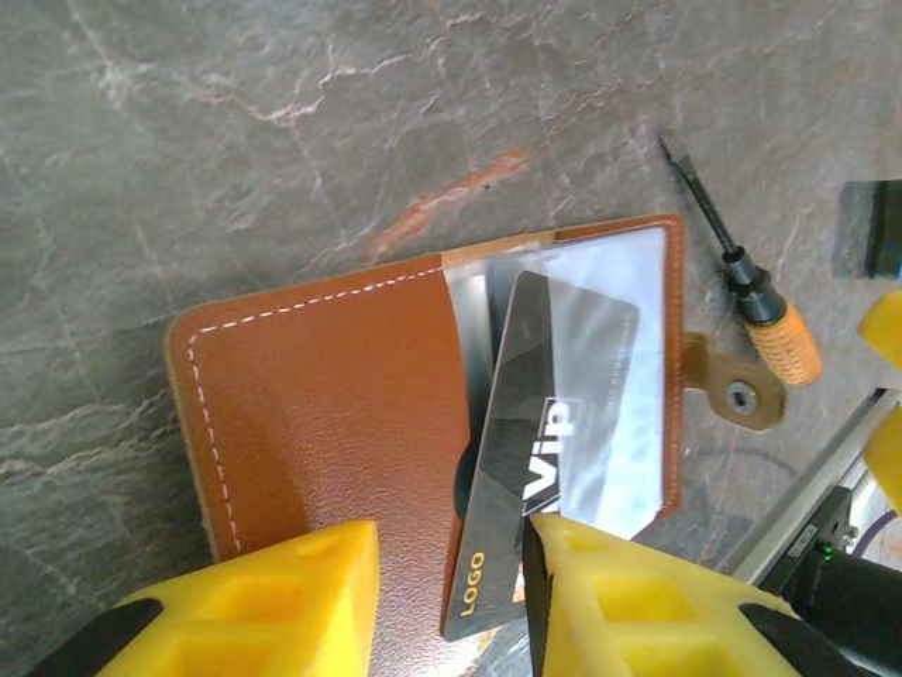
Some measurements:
From the camera's view, does putting your hand on the right side of the dark grey plastic credit card at (568, 337) and pushing move the dark grey plastic credit card at (568, 337) toward the screwdriver at (781, 337)? Answer: no
Does moving the dark grey plastic credit card at (568, 337) leftward, as the camera sees it, eat into the gap between it and the screwdriver at (781, 337)? Answer: no
